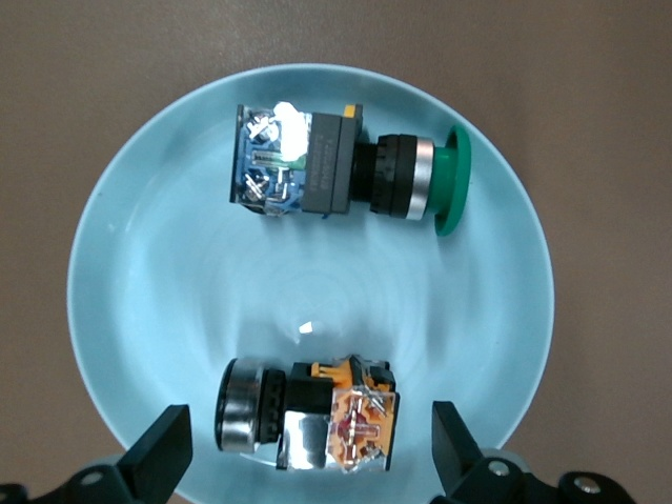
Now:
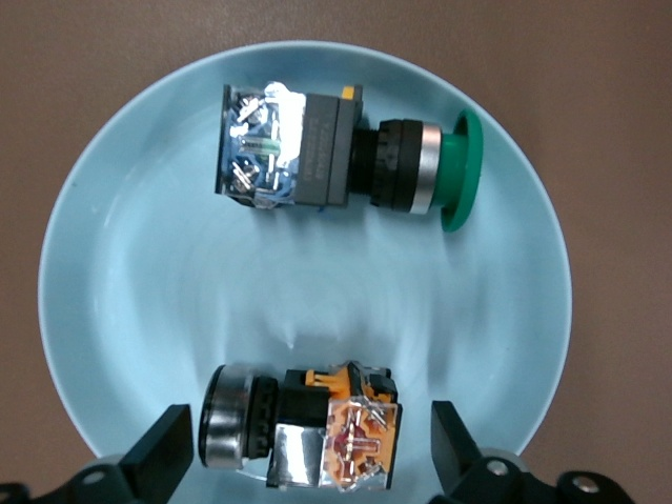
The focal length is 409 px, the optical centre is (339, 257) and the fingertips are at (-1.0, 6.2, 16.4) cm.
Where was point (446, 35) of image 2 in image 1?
[439, 55]
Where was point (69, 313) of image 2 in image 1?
[94, 311]
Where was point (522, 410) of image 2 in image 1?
[510, 399]
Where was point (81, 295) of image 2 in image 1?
[104, 294]
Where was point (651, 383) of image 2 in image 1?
[631, 373]
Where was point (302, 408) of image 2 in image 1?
[308, 397]
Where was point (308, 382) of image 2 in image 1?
[314, 373]
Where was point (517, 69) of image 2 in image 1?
[504, 86]
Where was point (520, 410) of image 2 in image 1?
[508, 399]
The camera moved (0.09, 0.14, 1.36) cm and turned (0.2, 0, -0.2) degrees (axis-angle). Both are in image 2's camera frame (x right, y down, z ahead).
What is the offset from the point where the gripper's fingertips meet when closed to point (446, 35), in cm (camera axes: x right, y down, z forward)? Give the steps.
In image 1: (439, 55)
Lens distortion: small
Corrected for the turn = (439, 55) rotated by (-0.2, 0, 0.2) degrees = (440, 57)
Parallax in y = 57 - 35 = 22 px
Pixels from centre = 57 - 257 = -200 px
Depth = (focal length * move down - pixels from centre * move ahead) / parallax = (409 * 0.14 - (-200) * 1.36) / 22 = (57.26 - (-272)) / 22 = 329.26 / 22 = 15.0 cm
Right of the camera = (x - centre x) * depth / focal length = (446 - 339) * 15.0 / 409 = 3.9 cm
Down from the camera = (y - centre y) * depth / focal length = (35 - 257) * 15.0 / 409 = -8.1 cm
From the fingertips = (right, down, depth) - fingertips = (3.9, -8.1, 15.0) - (-1.0, 6.2, 16.4) = (4.9, -14.3, -1.4) cm
Between the fingers? no
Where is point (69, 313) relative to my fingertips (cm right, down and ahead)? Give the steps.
In image 1: (94, 311)
Lens distortion: small
Corrected for the turn = (94, 311) rotated by (-0.2, 0, 0.2) degrees = (94, 312)
Parallax in x = 94 - 69 = 25 px
Pixels from centre = 94 - 339 = -245 px
Depth = (focal length * move right - pixels from centre * move ahead) / parallax = (409 * 0.09 - (-245) * 1.36) / 25 = (36.81 - (-333.2)) / 25 = 370.01 / 25 = 14.8 cm
Right of the camera = (x - centre x) * depth / focal length = (69 - 339) * 14.8 / 409 = -9.8 cm
Down from the camera = (y - centre y) * depth / focal length = (313 - 257) * 14.8 / 409 = 2.0 cm
From the fingertips = (right, down, depth) - fingertips = (-9.8, 2.0, 14.8) - (-1.0, 6.2, 16.4) = (-8.8, -4.2, -1.6) cm
Between the fingers? no
